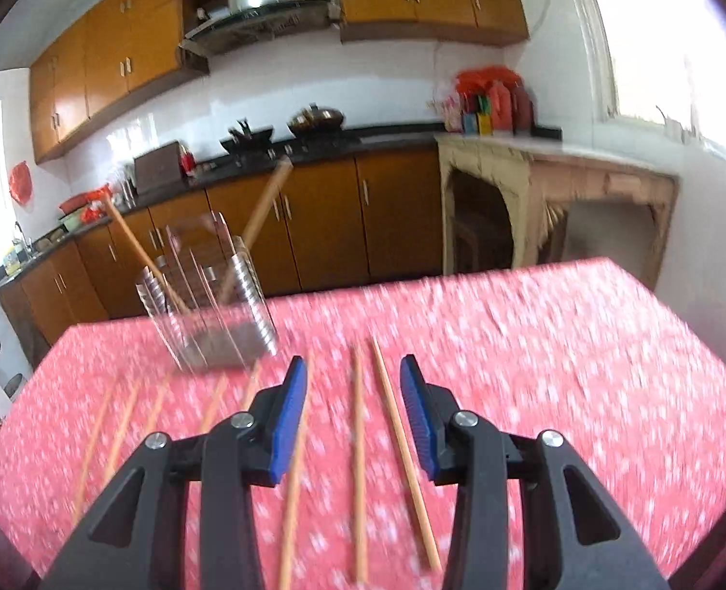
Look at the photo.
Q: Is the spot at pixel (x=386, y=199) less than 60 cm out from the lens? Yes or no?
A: no
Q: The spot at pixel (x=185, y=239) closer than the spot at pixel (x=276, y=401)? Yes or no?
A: no
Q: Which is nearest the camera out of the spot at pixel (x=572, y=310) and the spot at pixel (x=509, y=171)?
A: the spot at pixel (x=572, y=310)
